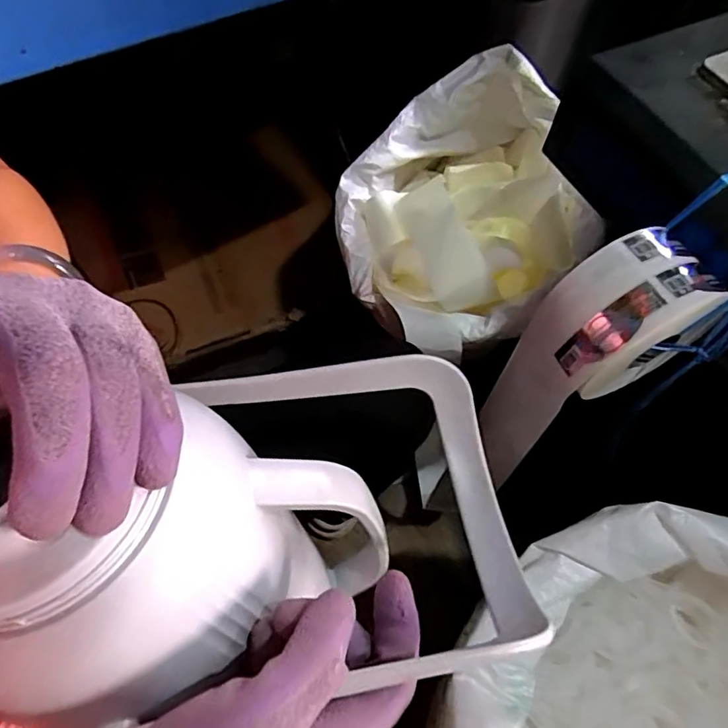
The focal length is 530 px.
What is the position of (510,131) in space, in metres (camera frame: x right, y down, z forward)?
(0.243, -0.385, 0.873)

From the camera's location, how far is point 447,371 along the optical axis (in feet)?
1.064

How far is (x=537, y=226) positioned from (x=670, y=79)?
26.1 cm

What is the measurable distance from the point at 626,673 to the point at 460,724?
143mm

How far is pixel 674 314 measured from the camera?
0.357 meters

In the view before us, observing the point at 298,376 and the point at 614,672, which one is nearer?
the point at 298,376

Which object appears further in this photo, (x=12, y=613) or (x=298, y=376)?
(x=298, y=376)

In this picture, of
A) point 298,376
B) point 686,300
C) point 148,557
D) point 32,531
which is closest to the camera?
point 32,531

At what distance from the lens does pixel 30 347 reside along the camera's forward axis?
0.164m

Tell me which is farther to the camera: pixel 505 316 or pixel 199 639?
pixel 505 316

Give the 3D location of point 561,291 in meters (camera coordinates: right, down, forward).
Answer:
(0.150, -0.055, 0.400)

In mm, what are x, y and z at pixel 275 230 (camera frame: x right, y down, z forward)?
(-174, -264, 1041)

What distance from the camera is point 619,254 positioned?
1.229ft

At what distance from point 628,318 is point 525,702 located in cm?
29.1

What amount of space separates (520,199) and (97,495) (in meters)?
0.625

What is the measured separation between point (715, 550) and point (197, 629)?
384 millimetres

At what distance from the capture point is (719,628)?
430 millimetres

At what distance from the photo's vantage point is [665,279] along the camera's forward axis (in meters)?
0.360

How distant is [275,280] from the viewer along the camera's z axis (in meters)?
0.996

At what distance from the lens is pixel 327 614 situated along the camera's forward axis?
0.218 meters

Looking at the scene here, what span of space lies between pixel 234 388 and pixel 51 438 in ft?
0.503

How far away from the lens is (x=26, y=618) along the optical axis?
180mm

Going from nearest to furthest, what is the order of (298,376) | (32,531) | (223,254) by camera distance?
(32,531), (298,376), (223,254)
